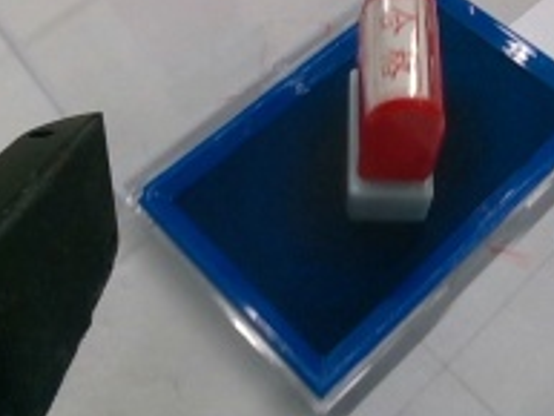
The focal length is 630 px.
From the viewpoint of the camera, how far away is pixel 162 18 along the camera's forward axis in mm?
240

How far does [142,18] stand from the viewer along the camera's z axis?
228mm

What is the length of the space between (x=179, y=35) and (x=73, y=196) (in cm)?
15.8

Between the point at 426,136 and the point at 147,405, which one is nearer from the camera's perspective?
the point at 426,136

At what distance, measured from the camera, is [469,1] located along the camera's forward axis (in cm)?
21.7

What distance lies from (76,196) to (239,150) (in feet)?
0.35

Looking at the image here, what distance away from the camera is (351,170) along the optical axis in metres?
0.17

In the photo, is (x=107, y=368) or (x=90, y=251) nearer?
(x=90, y=251)

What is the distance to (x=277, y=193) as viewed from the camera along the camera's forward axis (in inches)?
7.50

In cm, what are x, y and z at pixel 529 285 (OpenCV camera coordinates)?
(7.7, 2.4, 18.8)

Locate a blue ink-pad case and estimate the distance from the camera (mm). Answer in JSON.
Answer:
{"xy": [380, 196], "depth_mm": 171}

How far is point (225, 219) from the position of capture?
0.616 feet

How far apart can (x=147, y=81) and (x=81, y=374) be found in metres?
0.11

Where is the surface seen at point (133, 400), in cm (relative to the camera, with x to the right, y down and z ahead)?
(-4.1, 5.5, 18.0)

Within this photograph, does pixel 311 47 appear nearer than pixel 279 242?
No

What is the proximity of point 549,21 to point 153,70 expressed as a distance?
5.86 inches

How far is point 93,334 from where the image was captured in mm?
190

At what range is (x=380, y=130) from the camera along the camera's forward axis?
14.5cm
